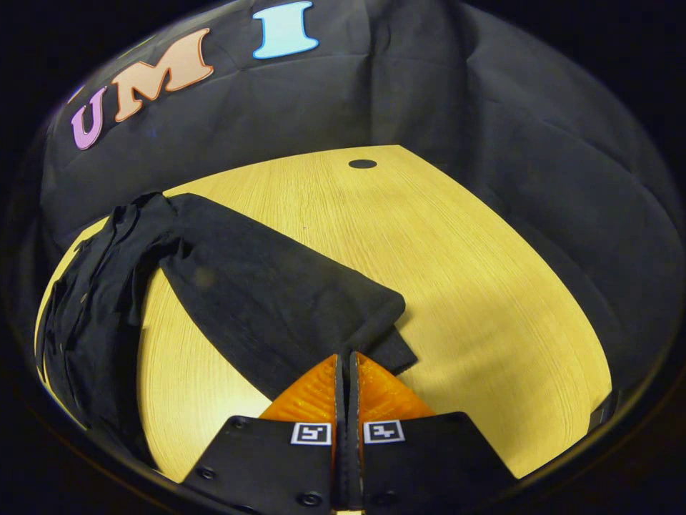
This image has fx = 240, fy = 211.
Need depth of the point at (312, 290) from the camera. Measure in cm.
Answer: 20.0
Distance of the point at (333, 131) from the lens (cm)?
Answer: 52.7
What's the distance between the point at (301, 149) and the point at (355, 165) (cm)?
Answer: 20.5
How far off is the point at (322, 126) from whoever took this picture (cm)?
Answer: 51.6
